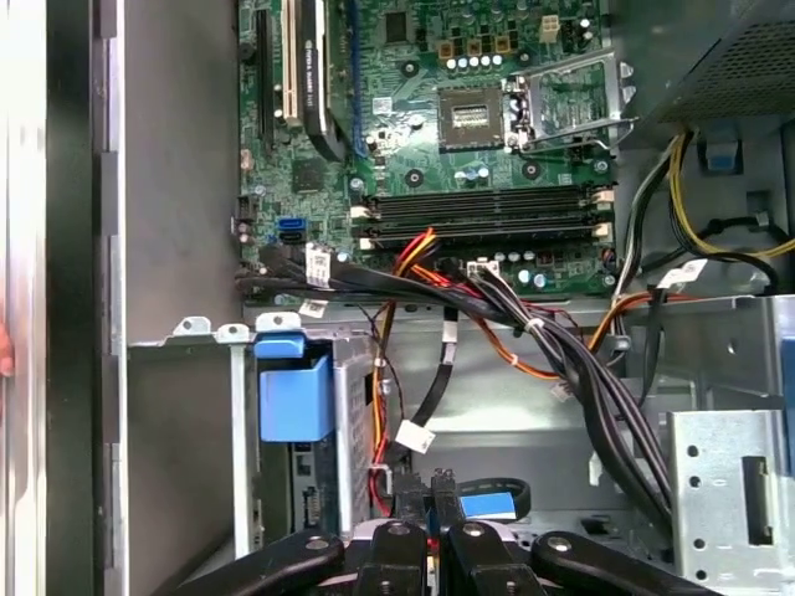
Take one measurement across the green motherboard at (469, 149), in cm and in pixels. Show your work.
Physical span ≈ 23.7 cm
Edges: (241, 149), (605, 149)
Span in the image = 605 − 241 = 364 px
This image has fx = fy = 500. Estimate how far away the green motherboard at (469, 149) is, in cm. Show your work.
Distance = focal length × physical span / span in the image = 500 × 23.7 / 364 = 32.6 cm
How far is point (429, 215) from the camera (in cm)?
31.3
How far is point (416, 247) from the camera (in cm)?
25.5
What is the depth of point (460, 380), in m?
0.328
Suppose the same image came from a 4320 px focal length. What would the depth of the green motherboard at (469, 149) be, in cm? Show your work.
Distance = focal length × physical span / span in the image = 4320 × 23.7 / 364 = 281.3 cm
